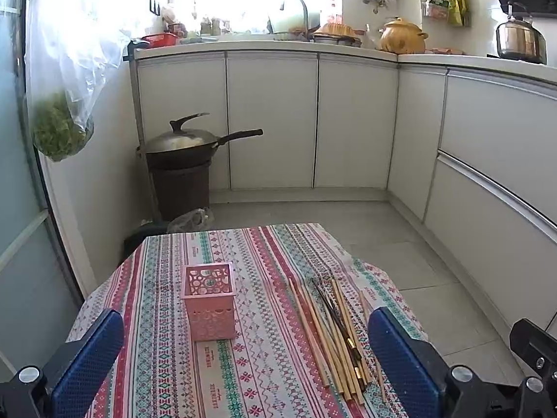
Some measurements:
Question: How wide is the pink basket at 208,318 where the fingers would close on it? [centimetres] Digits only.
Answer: 6.7

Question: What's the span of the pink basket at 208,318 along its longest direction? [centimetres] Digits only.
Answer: 11.8

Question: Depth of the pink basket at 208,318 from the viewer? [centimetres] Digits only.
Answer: 41.9

